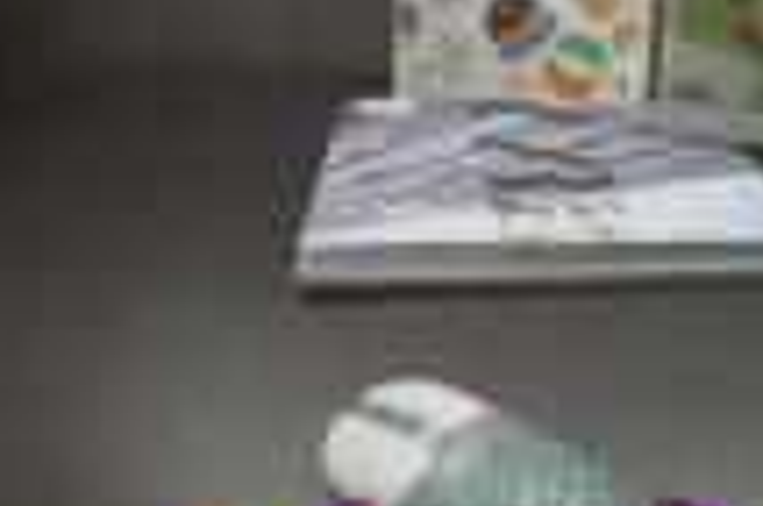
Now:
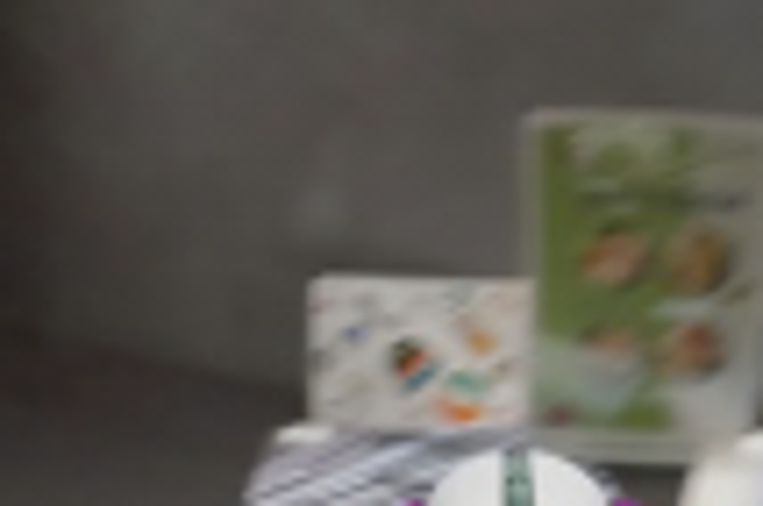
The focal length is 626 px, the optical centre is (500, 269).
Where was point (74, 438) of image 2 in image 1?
[92, 146]
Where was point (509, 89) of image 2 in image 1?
out of view
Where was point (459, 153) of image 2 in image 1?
out of view
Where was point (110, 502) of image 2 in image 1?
[134, 199]
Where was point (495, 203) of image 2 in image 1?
out of view
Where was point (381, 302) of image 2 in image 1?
out of view
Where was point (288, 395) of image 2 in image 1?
[356, 79]
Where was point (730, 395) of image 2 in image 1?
out of view
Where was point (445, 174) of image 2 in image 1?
out of view
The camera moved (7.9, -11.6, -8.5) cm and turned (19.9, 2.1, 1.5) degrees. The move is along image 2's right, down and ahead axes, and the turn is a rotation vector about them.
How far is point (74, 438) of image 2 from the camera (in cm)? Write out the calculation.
Same point in image 1: (92, 146)
Lens distortion: too large to triangulate
Depth ≈ 51.3 cm
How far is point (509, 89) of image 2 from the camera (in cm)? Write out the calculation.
Same point in image 1: out of view, so can't triangulate
Depth ≈ 57.5 cm
